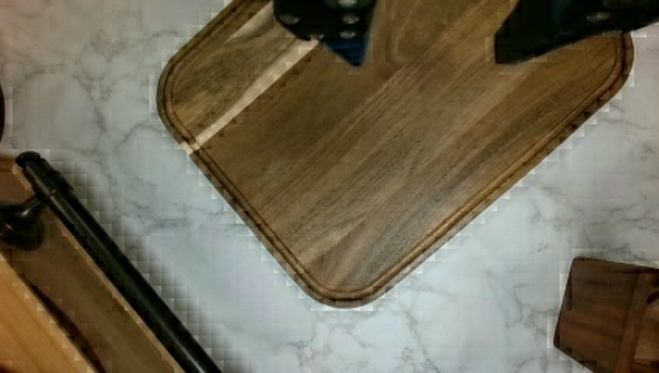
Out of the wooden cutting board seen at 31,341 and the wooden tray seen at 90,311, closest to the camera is the wooden cutting board.
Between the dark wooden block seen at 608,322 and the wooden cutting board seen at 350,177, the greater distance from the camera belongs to the wooden cutting board.
